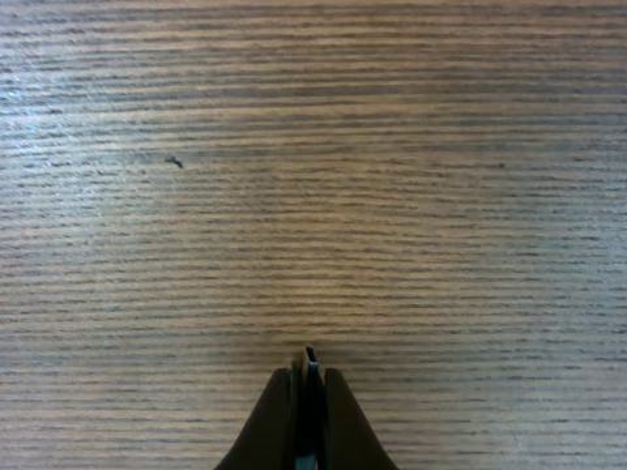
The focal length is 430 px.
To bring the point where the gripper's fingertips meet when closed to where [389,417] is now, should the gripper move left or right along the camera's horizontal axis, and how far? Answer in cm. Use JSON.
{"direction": "right", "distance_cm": 2.0}

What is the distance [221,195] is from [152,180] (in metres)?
0.02

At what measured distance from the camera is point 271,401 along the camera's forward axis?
7.5 centimetres

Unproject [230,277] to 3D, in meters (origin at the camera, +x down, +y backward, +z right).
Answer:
(0.010, -0.097, -0.019)

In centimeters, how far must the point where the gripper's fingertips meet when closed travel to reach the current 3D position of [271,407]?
2.4

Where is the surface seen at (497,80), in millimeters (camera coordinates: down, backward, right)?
(-33, -90, 39)

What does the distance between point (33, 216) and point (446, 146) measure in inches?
3.67

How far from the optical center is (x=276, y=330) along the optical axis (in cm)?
10.0

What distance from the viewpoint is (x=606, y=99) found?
9.2cm

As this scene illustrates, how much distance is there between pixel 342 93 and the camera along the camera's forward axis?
3.58 inches

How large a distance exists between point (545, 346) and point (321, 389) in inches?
2.18

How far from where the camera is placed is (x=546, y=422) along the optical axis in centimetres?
10.5

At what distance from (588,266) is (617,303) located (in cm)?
1.2

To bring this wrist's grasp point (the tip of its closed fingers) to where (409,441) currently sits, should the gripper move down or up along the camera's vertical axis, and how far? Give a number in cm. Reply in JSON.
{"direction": "down", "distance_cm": 1.7}

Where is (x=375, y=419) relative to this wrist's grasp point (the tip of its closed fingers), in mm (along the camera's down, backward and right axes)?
(11, -10, 16)

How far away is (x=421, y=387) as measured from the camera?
103mm

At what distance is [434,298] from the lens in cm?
9.9

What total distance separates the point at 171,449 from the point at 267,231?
61 millimetres

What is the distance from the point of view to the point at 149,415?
4.06 inches

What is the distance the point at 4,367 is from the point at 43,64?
0.07 metres

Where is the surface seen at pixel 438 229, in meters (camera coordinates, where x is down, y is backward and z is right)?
(-0.001, -0.096, 0.028)

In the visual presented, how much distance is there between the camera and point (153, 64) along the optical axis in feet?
0.29
